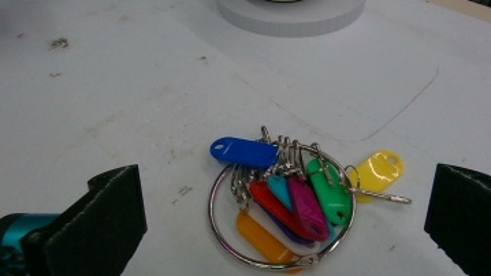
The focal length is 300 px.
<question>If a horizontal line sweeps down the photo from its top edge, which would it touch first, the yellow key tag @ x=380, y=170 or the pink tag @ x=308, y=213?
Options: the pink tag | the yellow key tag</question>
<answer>the yellow key tag</answer>
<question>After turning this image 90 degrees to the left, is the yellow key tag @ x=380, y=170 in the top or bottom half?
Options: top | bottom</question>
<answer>top</answer>
